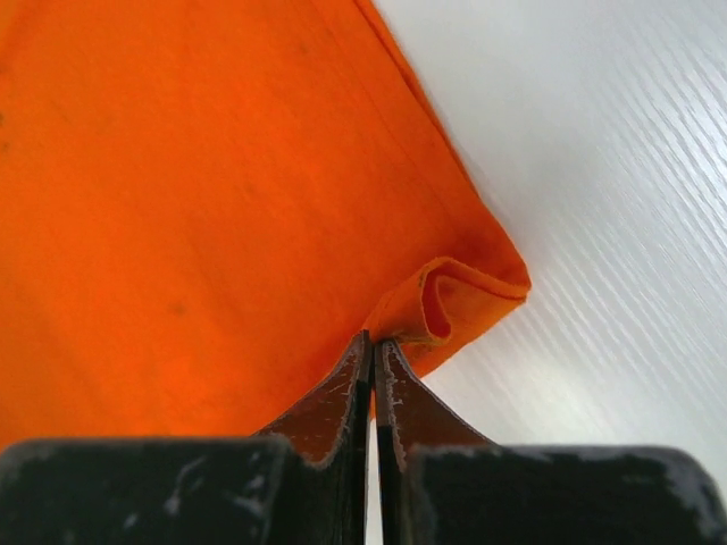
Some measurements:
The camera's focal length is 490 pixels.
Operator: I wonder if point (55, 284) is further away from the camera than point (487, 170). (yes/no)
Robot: Yes
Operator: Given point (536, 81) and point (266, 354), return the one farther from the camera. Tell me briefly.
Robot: That's point (266, 354).
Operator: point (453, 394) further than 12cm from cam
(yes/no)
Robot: Yes
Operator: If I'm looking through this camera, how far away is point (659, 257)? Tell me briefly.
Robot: Close to 16cm.
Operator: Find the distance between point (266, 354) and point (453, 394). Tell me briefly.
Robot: 9cm
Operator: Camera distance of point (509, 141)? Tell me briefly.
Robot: It's 17cm away.
